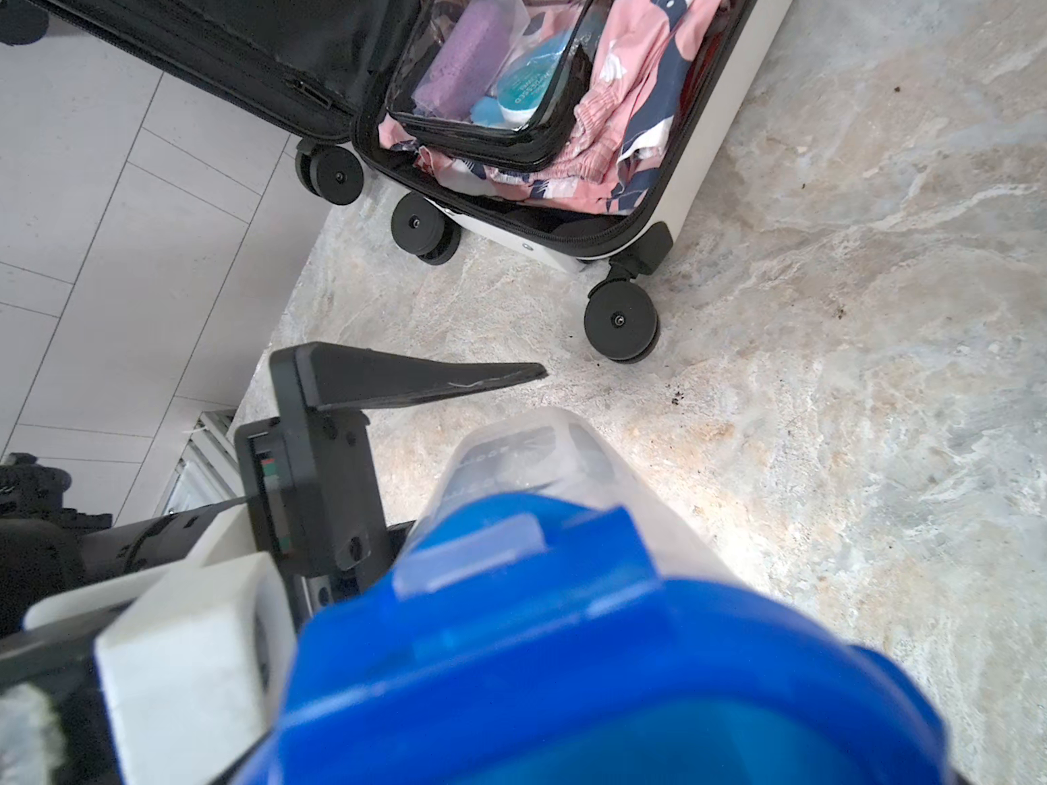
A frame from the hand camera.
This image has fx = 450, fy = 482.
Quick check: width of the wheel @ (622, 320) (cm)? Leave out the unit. 5.9
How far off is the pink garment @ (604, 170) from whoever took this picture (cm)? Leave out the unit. 35.1
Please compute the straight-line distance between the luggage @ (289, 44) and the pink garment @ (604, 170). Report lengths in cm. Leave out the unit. 33.9
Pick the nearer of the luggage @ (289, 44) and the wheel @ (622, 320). wheel
